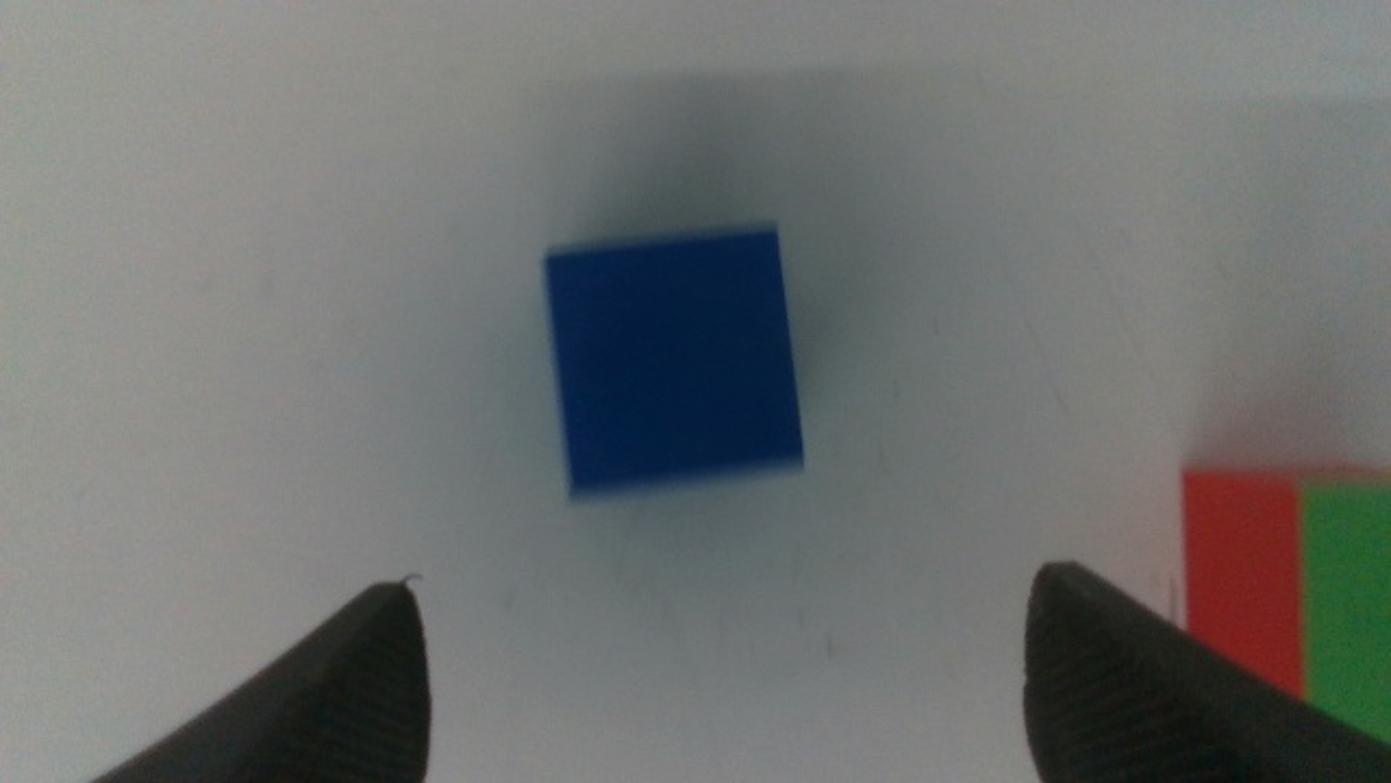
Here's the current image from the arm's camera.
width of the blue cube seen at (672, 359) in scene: 4.9 cm
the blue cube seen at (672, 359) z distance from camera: 20.1 cm
